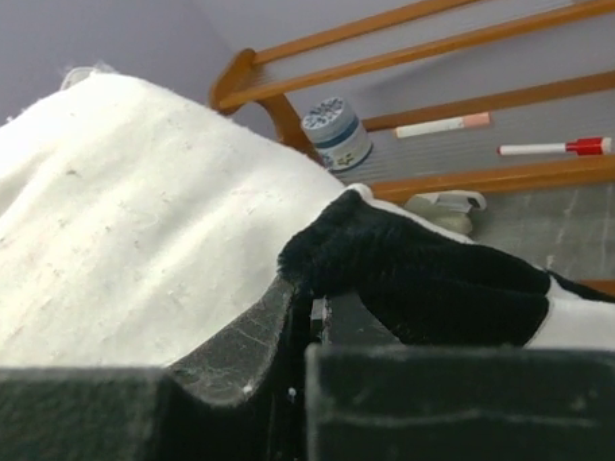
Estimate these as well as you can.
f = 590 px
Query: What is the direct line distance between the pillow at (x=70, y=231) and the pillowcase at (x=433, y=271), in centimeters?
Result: Around 14.4cm.
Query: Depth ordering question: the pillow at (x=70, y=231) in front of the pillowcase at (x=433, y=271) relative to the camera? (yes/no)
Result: No.
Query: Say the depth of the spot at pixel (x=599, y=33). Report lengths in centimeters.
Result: 56.2cm, roughly.
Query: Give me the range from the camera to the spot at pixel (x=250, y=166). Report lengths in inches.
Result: It's about 9.8in away.
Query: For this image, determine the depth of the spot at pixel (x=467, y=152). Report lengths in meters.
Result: Roughly 0.633m.
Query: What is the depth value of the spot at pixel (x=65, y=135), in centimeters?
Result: The depth is 26.1cm.
